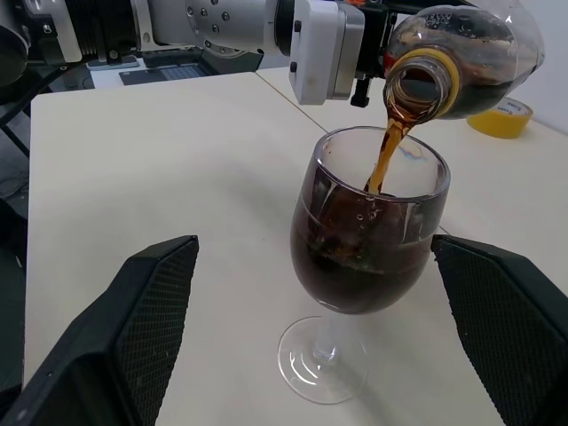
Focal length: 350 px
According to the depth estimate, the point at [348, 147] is 17 cm from the camera.
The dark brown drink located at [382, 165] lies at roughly 16 cm from the camera.
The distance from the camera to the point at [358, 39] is 17 cm.
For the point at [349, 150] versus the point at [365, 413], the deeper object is the point at [365, 413].
